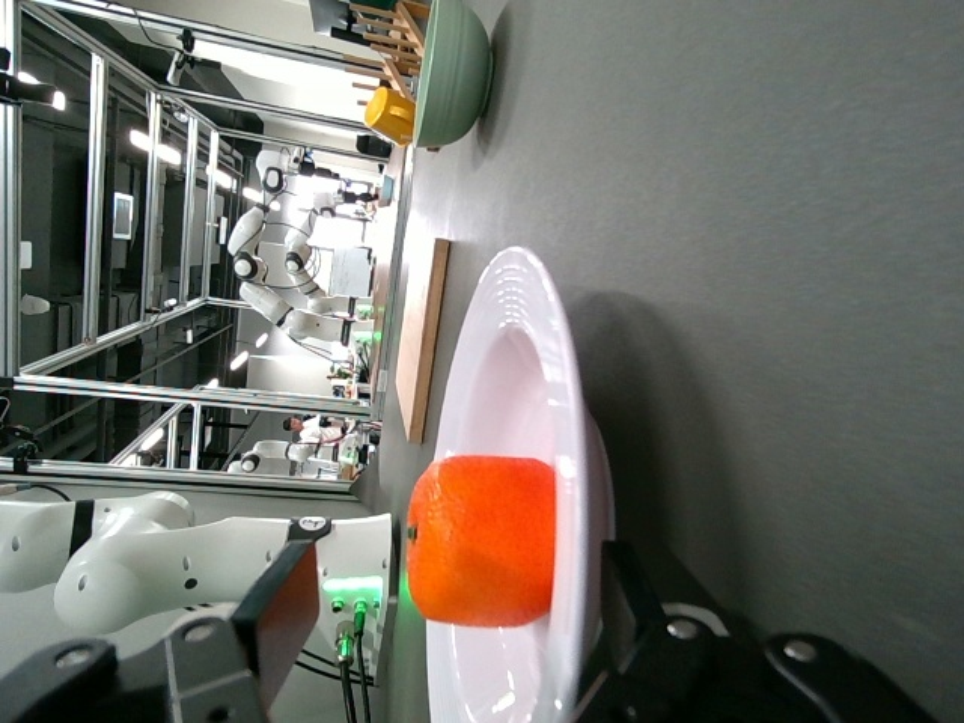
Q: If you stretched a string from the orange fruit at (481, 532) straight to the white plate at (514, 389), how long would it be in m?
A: 0.086
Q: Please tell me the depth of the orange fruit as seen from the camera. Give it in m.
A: 0.195
